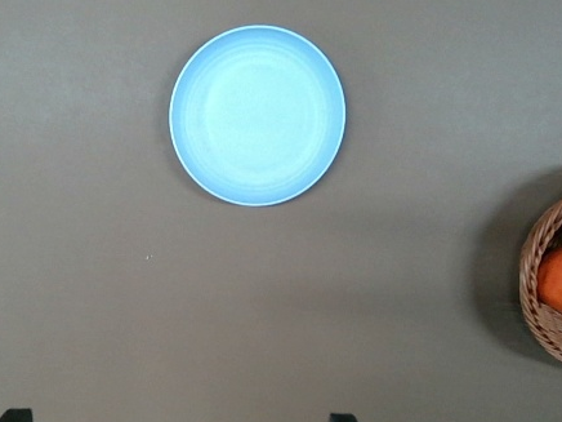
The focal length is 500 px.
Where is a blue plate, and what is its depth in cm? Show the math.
Position in the image: (258, 102)
Opposite edges: (194, 179), (320, 53)
Apparent size = √((320 − 194)² + (179 − 53)²) = 178 px
Physical size ≈ 19.7 cm
Distance from the camera = focal length × physical size / apparent size = 500 × 19.7 / 178 = 55.3 cm
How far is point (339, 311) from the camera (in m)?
0.636
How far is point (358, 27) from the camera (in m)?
0.563
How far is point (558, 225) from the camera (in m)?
0.538
